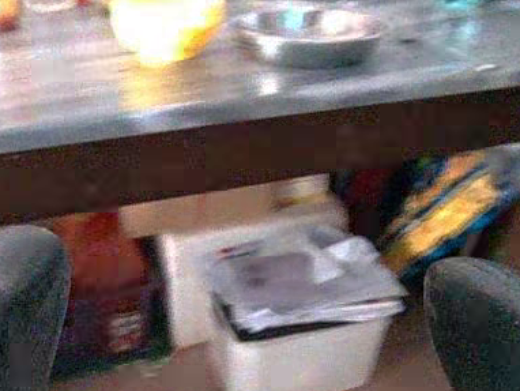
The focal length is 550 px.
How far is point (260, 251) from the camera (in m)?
1.06
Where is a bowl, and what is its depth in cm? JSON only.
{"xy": [165, 23], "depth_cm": 50.7}
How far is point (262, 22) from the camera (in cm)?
59.0
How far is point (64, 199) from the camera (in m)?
0.46
